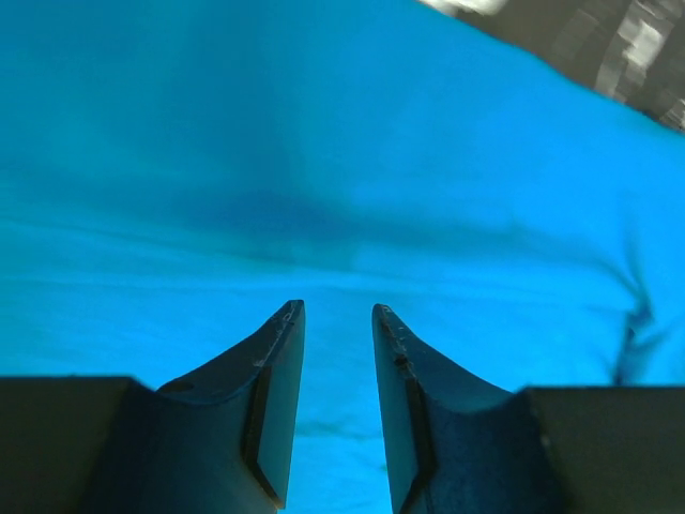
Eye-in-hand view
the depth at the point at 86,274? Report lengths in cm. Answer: Roughly 14.9 centimetres.
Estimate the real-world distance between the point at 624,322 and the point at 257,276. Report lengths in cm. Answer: Roughly 26.3 centimetres.
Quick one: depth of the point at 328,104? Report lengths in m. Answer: Roughly 0.149 metres.
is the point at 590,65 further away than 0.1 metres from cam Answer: Yes.
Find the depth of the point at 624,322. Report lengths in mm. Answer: Roughly 289 millimetres.
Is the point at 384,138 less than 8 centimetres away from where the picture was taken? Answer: No.
